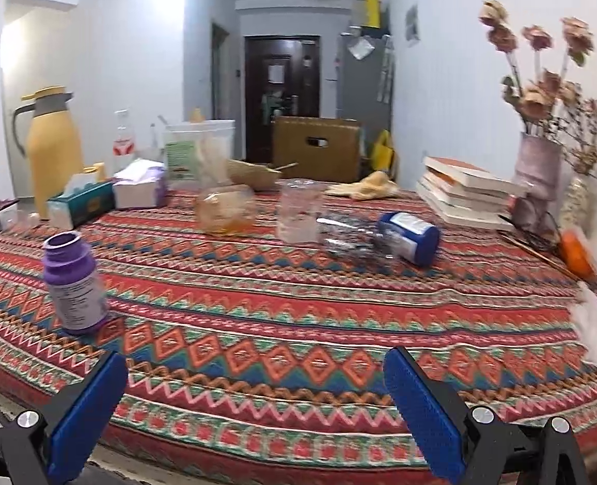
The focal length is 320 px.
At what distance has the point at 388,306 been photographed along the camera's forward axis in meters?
0.358

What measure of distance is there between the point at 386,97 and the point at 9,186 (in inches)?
144.69

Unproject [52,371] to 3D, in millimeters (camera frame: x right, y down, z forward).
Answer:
(-225, 119, 211)

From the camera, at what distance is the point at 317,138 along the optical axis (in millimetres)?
1333

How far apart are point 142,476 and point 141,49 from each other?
3249mm

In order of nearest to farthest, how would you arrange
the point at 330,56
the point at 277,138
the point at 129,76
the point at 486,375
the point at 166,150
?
1. the point at 486,375
2. the point at 166,150
3. the point at 277,138
4. the point at 129,76
5. the point at 330,56

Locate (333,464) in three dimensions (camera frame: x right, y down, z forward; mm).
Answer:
(29, 148, 177)

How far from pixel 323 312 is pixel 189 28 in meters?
3.201

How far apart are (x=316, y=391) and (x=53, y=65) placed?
3.909 meters

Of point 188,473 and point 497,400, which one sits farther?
point 497,400

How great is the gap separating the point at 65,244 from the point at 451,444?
31.9 cm

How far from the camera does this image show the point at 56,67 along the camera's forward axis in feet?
7.548

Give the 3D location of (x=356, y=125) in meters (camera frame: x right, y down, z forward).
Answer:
(0.259, -0.505, 1.307)

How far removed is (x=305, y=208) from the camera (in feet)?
1.540

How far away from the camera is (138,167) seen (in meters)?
0.673

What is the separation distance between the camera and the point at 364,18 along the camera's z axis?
285.8 centimetres

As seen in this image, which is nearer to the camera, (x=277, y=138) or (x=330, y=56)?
(x=277, y=138)

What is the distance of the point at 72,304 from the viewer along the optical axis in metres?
0.249

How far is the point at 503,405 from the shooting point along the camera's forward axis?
0.215 metres

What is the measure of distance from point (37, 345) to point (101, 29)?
341.1 centimetres

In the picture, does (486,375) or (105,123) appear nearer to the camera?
(486,375)

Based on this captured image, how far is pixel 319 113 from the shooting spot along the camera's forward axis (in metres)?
4.644

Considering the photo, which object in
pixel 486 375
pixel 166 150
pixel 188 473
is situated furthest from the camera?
pixel 166 150
